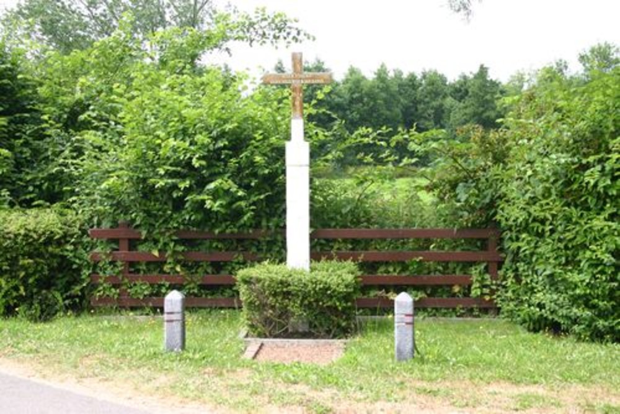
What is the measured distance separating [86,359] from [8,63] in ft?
24.8

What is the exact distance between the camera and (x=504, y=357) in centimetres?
686

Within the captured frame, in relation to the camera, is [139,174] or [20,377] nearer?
[20,377]

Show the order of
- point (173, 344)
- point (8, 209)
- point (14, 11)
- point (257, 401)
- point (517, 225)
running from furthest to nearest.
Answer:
point (14, 11), point (8, 209), point (517, 225), point (173, 344), point (257, 401)

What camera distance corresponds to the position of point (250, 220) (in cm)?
949

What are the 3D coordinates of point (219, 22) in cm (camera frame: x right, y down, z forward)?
(-228, -463, 1638)

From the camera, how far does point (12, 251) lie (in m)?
9.02

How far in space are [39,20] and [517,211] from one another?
30394mm

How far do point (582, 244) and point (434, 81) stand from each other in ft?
216

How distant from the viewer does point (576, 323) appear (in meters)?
7.76

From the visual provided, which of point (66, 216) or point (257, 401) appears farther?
point (66, 216)

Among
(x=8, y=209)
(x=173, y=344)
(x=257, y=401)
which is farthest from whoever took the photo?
(x=8, y=209)

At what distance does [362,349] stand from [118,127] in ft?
18.6

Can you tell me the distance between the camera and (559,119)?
8.14m

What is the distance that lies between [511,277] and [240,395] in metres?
4.74

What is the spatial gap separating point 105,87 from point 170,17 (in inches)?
1042

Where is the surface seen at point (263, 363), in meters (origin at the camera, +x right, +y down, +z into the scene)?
(-0.49, 1.62, 6.76)

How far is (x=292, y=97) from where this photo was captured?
8.67 meters

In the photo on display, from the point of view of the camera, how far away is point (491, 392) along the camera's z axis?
570cm

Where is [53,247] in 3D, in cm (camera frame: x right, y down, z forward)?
(-372, 59, 946)

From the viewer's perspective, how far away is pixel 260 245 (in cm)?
977

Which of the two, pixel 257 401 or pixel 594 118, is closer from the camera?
pixel 257 401

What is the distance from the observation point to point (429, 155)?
32.1 feet
